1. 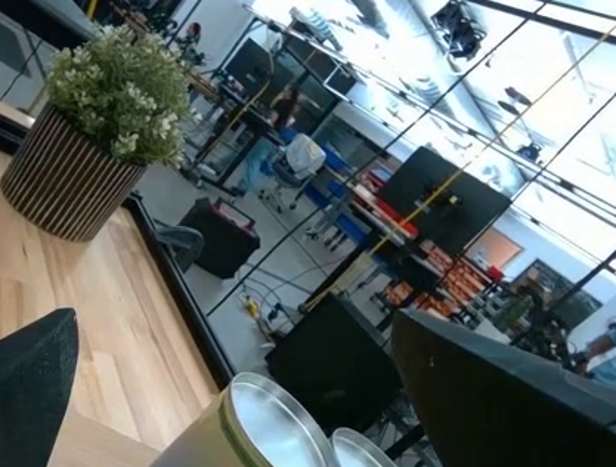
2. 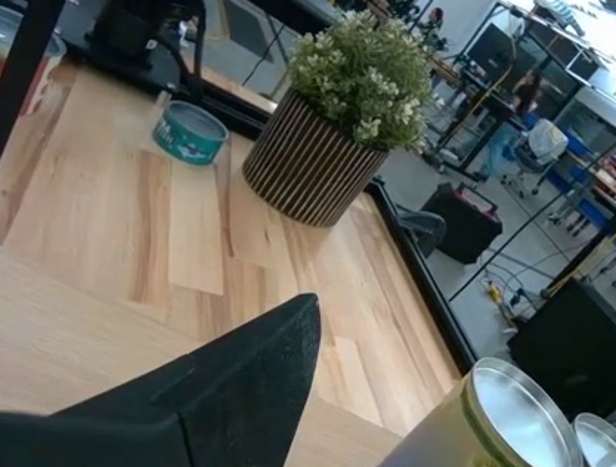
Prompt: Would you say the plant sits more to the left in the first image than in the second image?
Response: yes

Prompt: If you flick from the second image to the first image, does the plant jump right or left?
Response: left

